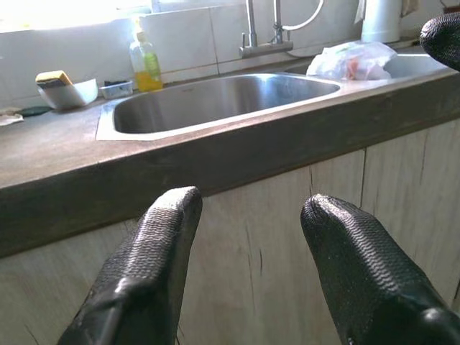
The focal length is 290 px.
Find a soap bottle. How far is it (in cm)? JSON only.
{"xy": [144, 60], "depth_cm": 76.5}
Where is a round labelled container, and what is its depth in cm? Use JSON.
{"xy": [382, 18], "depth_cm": 88.9}
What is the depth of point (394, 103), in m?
0.453
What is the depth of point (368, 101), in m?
0.433
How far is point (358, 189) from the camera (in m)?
0.526
